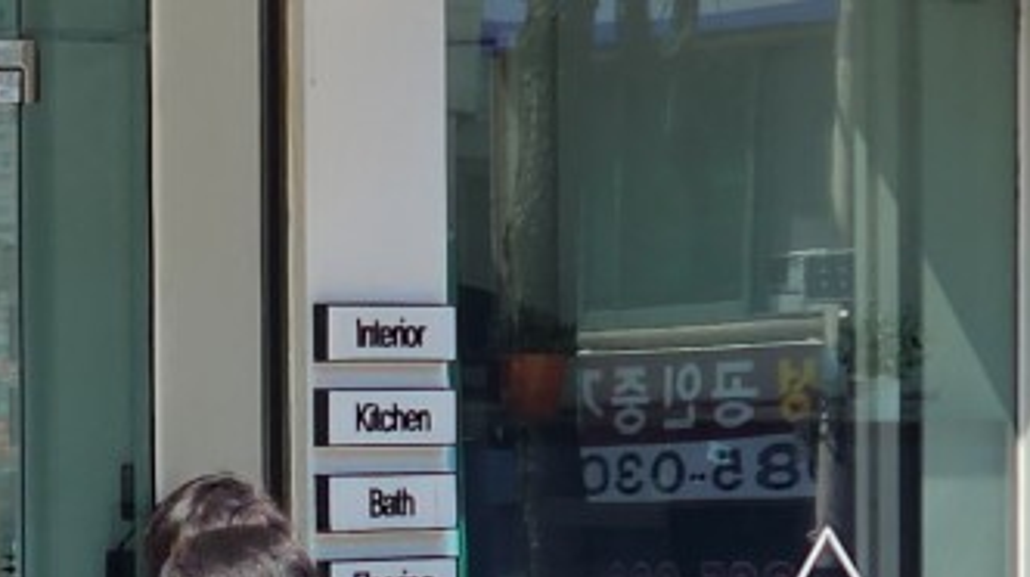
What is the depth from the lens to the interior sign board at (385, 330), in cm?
1833.1
